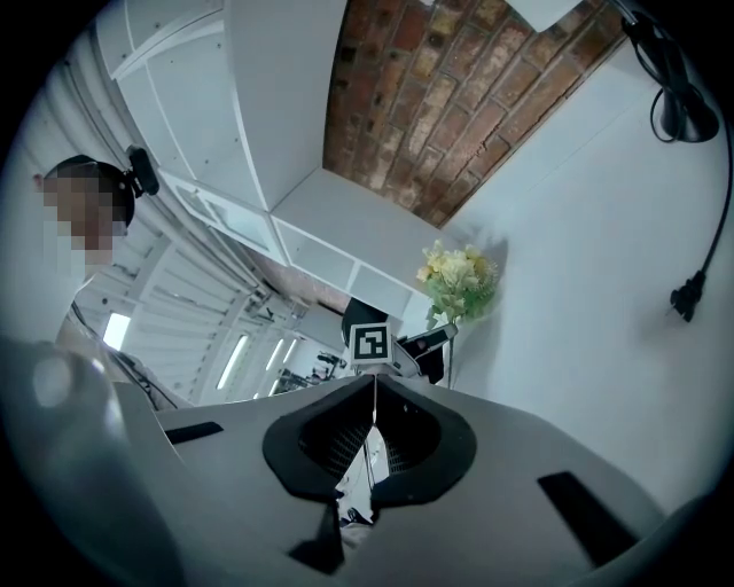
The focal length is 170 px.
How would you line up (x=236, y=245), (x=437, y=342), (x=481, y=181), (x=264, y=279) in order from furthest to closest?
1. (x=264, y=279)
2. (x=236, y=245)
3. (x=481, y=181)
4. (x=437, y=342)

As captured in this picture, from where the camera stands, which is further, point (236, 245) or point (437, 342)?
point (236, 245)

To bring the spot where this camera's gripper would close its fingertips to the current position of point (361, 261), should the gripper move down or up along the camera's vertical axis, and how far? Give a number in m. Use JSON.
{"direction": "up", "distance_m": 0.123}

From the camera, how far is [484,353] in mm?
248

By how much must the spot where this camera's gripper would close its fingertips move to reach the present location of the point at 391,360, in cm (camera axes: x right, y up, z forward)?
(3.0, -4.2, 12.4)

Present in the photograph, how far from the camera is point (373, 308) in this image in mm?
713

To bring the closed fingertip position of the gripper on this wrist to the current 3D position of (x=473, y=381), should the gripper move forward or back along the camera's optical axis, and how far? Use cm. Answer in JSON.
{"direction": "forward", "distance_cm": 13.5}

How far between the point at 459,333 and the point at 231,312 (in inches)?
136.96

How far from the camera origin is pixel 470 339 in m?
0.292

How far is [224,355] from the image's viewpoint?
2.517m

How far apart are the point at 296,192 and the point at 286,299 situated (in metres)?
3.205

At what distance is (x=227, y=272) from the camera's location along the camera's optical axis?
1767 mm

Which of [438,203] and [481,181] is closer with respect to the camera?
[481,181]

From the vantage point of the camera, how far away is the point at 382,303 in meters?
0.650

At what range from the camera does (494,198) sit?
32.4 centimetres

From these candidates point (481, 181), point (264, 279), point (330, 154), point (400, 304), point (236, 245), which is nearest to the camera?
point (481, 181)

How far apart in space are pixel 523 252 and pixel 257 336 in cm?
436.6

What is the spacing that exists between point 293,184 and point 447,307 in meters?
0.462

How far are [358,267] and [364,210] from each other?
154 mm

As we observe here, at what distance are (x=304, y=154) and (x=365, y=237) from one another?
0.264 meters

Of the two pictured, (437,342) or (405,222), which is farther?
(405,222)

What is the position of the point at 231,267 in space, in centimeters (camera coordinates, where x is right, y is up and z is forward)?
(-175.4, 30.5, 174.6)

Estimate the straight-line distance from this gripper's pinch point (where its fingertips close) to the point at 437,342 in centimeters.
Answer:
19.4

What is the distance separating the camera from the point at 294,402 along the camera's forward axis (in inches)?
2.73

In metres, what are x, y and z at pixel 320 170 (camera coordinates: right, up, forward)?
(-0.160, 0.360, 0.434)

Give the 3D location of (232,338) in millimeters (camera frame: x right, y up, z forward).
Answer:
(-2680, -868, 2657)

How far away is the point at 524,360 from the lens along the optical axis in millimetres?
177
